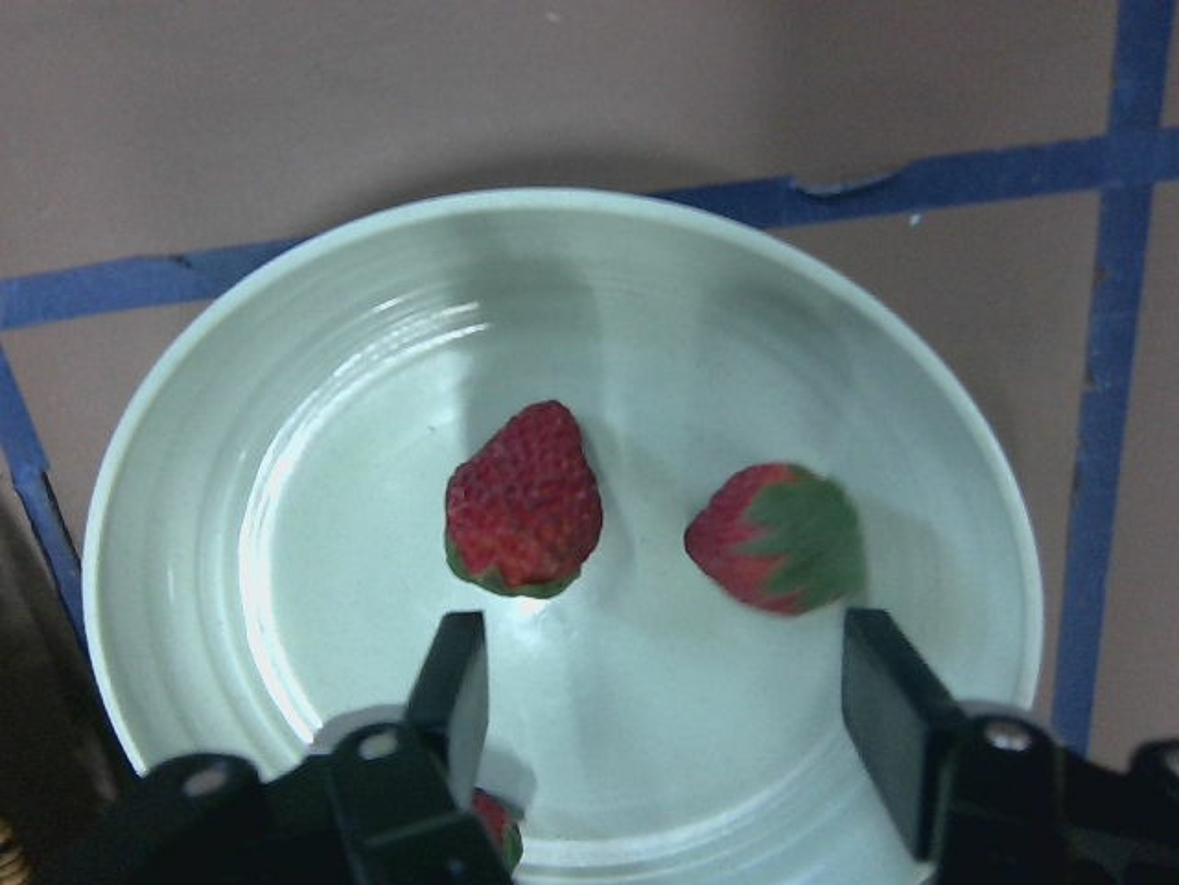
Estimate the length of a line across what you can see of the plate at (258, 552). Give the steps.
Physical size: about 18.6 cm
Opposite edges: (85, 537), (1032, 537)
Apparent size = 1032 - 85 = 947 px
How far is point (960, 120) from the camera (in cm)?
16.2
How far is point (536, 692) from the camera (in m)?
0.208
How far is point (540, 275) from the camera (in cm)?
16.4
